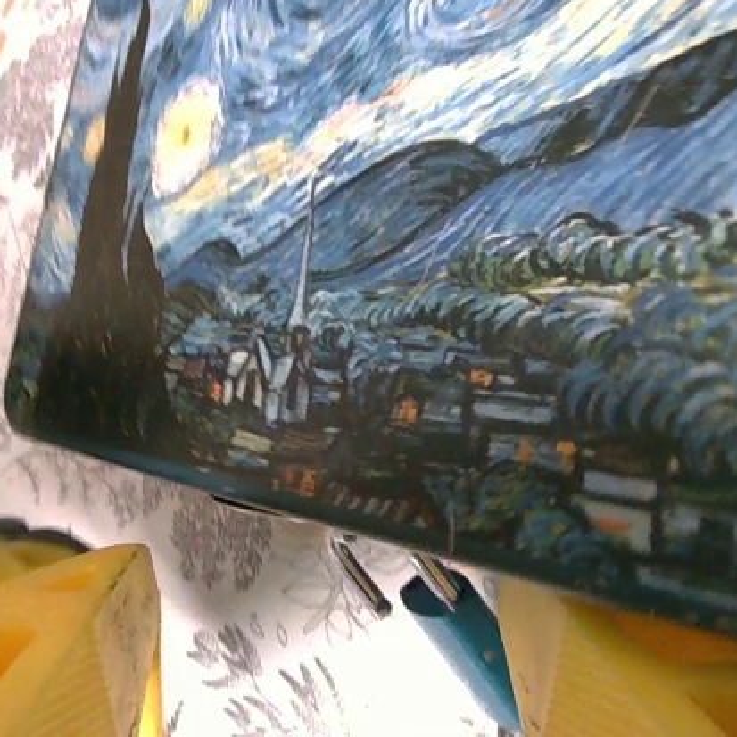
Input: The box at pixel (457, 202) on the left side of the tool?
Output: No.
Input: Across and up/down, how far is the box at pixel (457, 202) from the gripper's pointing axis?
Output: Right: 1.5 cm, up: 4.9 cm.
